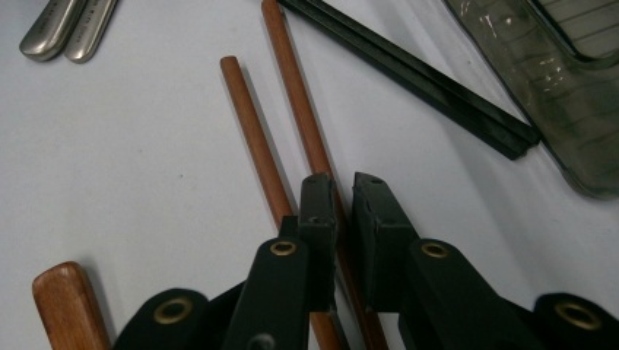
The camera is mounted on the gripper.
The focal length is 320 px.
Q1. Where along the depth axis is the surface at x=316, y=88, counting from the camera?
A1. 5.2 inches

Q2. Where along the depth axis is the surface at x=317, y=193, counting from the camera?
A2. 3.3 inches

Q3. Where along the depth axis is the surface at x=599, y=73, counting from the camera?
A3. 3.6 inches

Q4. Where along the depth axis is the surface at x=218, y=29, counting from the camera?
A4. 5.8 inches

Q5. Where along the depth axis is the surface at x=100, y=69, counting from the camera?
A5. 5.7 inches

Q6. Where along the depth axis is the surface at x=228, y=156, counting from the camera?
A6. 4.9 inches

Q7. Now find how far the surface at x=228, y=156 is from the surface at x=316, y=88.
A7. 1.8 inches

Q8. How far from the surface at x=317, y=193 is the surface at x=83, y=148?
A8. 4.3 inches

